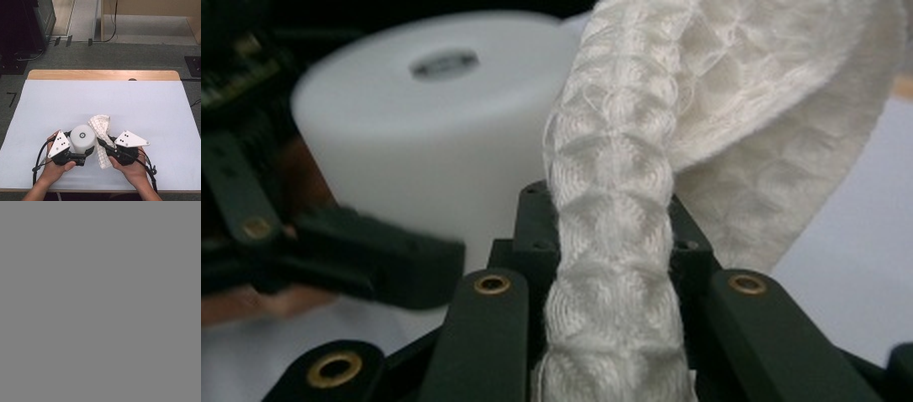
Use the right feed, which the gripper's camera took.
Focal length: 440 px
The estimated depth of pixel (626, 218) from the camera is 0.073 meters.
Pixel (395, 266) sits 0.114 meters from the camera.
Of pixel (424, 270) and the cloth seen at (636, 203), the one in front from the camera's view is the cloth seen at (636, 203).
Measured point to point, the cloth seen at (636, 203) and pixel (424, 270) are 0.064 meters apart.
